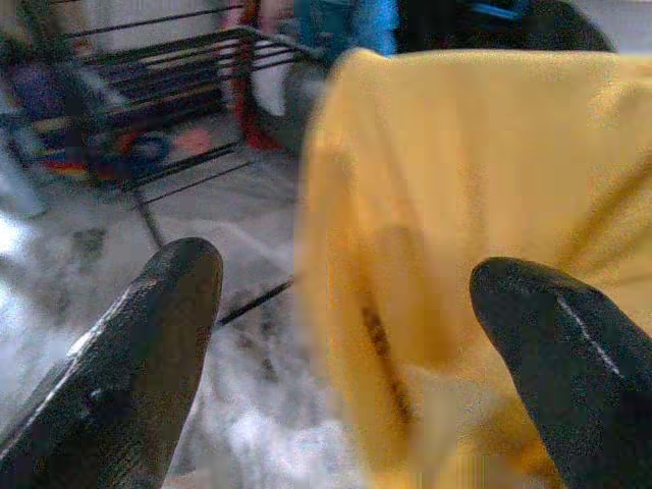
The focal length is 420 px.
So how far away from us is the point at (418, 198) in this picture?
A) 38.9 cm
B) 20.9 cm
B
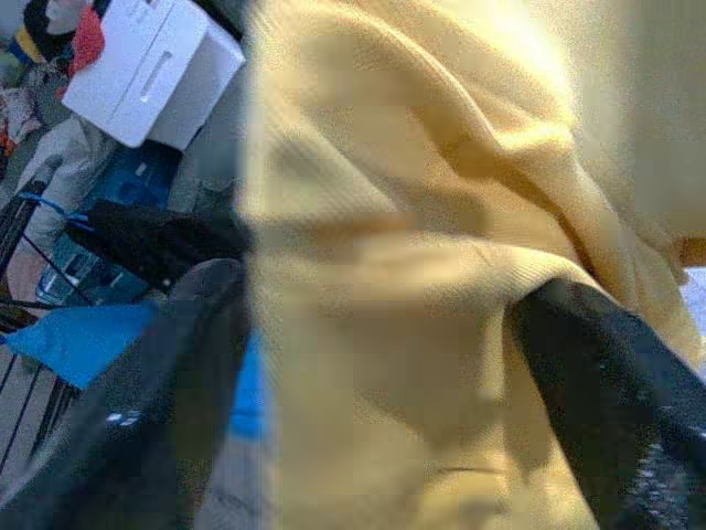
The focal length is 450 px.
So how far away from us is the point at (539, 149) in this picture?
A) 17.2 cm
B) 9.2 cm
B
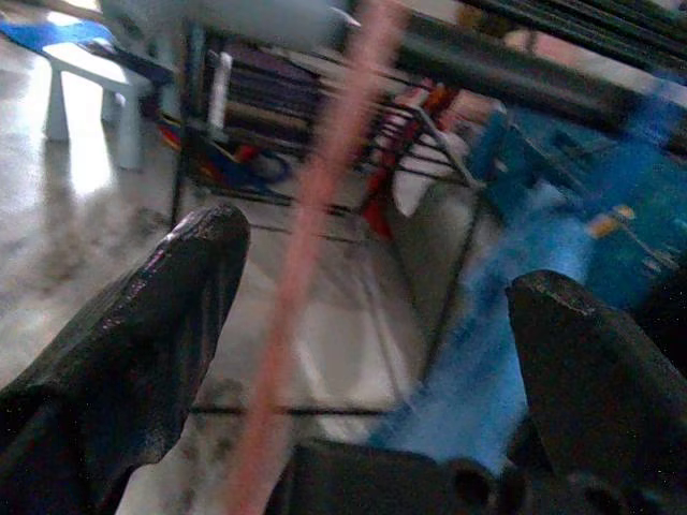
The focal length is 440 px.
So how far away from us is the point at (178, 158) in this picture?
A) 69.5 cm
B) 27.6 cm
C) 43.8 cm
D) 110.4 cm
A
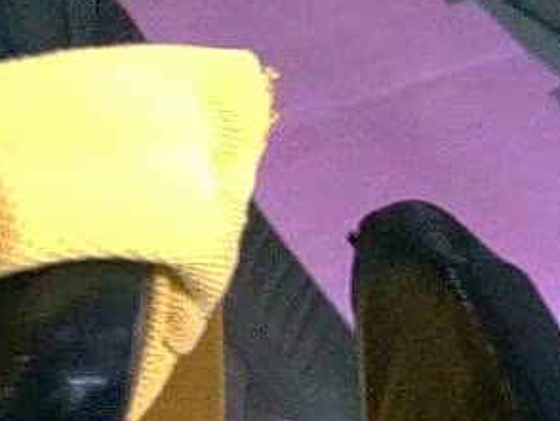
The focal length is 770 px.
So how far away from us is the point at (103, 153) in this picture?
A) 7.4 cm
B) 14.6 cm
A
